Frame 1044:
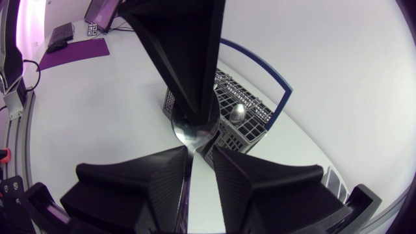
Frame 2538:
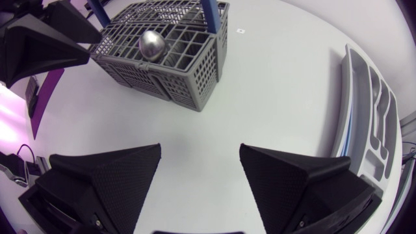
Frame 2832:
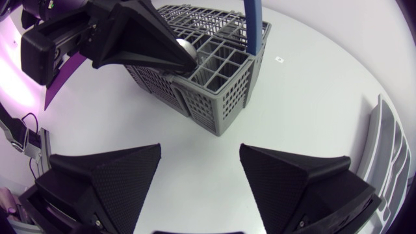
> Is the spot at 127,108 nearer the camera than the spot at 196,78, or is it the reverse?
spot at 196,78
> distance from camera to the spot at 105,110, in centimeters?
28.9
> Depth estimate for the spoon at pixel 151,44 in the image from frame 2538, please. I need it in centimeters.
13.9
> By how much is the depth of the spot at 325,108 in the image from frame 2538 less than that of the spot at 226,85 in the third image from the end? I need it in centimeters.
11.0
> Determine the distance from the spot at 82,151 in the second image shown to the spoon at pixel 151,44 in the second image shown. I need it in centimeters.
30.5
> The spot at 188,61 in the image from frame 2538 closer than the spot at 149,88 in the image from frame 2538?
yes
